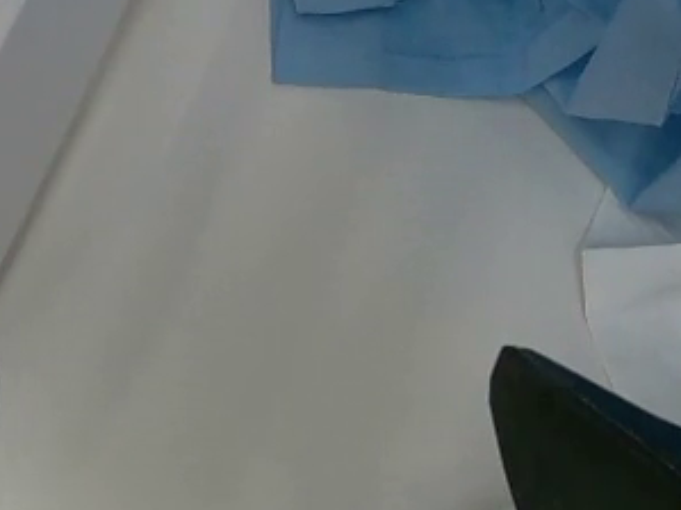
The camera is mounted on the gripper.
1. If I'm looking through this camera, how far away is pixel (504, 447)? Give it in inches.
5.9
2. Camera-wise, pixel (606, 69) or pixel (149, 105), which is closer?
pixel (606, 69)
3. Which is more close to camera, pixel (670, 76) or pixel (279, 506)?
pixel (670, 76)
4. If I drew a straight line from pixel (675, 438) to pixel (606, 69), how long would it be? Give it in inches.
11.2
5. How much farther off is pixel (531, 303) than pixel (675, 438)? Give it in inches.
13.5
